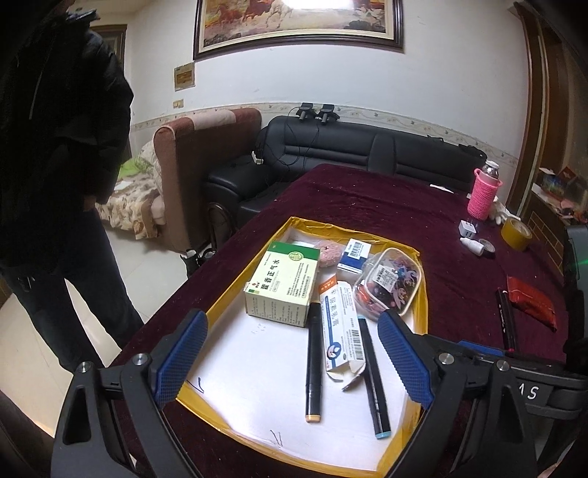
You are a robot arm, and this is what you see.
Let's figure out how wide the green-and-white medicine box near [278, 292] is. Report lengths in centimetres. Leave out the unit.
7.1
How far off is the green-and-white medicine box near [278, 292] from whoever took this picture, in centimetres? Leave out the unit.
24.3
